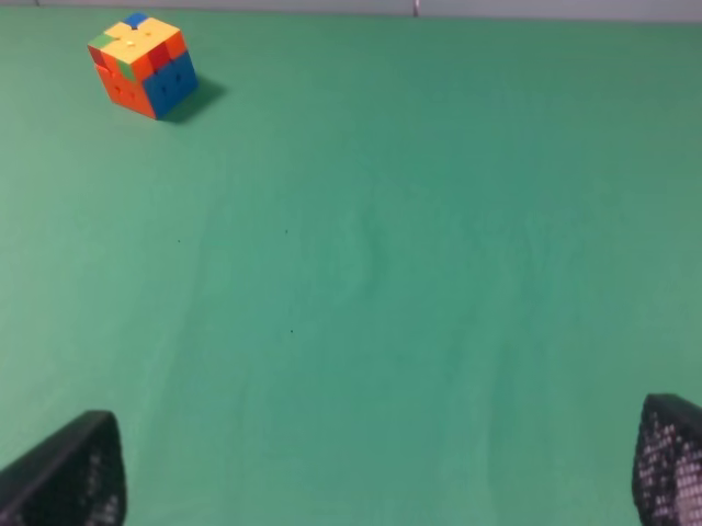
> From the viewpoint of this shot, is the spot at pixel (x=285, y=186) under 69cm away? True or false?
True.
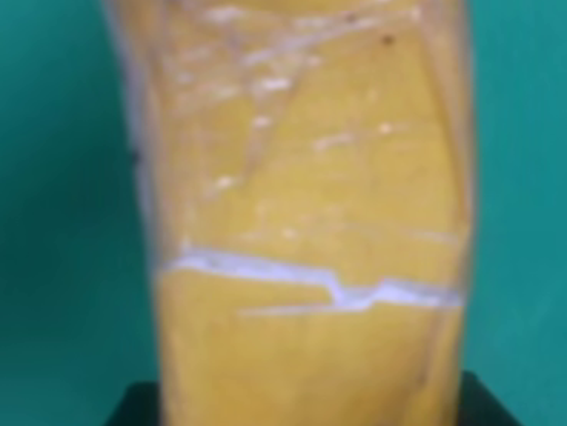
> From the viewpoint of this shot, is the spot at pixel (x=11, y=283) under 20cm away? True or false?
False.
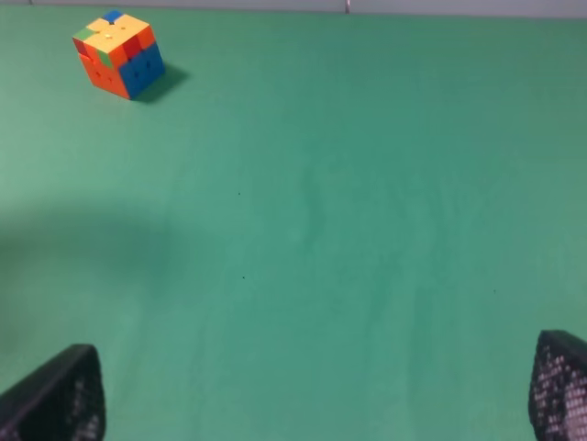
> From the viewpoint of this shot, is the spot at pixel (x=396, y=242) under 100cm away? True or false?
True.
